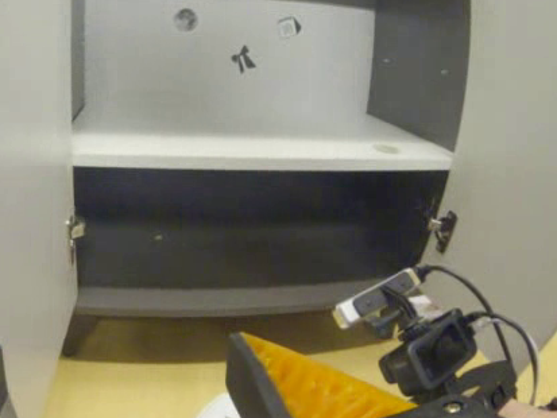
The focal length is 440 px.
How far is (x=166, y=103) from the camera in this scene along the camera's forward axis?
63.5 centimetres

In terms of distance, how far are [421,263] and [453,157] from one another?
175 mm

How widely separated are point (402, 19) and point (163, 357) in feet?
2.238

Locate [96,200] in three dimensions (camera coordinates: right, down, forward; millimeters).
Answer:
(-297, -12, 663)

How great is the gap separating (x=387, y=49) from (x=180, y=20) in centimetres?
35.5

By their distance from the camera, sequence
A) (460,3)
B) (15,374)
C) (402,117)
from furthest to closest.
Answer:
1. (402,117)
2. (460,3)
3. (15,374)

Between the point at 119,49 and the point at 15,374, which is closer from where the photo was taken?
the point at 15,374

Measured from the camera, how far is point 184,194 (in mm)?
711

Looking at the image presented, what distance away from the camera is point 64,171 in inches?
14.40

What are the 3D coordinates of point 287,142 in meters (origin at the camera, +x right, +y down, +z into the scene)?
(0.014, -0.095, 0.546)

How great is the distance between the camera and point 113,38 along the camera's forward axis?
558mm

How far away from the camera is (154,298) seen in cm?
51.3

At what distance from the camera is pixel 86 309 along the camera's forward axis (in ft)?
1.548

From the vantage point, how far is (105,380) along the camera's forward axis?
0.499 meters

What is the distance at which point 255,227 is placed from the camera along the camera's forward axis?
2.406ft

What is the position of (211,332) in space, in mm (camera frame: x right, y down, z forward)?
(-91, 217, 640)

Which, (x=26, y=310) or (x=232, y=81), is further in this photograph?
(x=232, y=81)

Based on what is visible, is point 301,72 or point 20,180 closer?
point 20,180

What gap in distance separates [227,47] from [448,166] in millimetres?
390

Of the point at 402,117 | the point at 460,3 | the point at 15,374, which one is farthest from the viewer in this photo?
the point at 402,117

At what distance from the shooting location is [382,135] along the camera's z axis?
62.5cm

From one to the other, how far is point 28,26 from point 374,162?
0.410 metres

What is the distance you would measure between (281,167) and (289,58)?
30.6 centimetres
